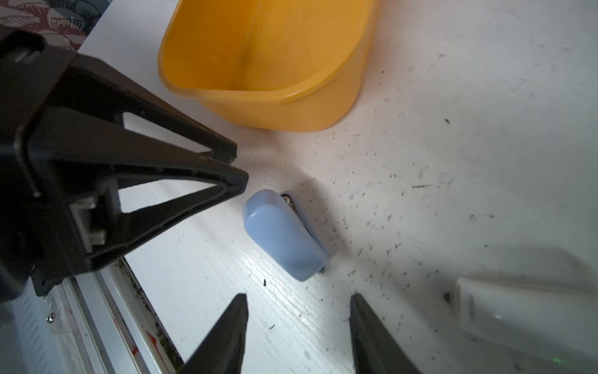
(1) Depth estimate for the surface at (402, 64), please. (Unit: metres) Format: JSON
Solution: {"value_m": 0.165}
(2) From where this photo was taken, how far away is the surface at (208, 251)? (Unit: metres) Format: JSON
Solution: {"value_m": 0.185}
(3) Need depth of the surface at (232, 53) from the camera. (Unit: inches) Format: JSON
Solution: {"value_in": 8.8}
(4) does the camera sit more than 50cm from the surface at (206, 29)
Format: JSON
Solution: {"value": false}
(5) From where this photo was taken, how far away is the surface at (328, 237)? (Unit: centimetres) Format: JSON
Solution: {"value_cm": 15.2}
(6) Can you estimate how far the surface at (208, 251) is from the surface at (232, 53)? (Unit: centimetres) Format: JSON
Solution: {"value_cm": 18.9}
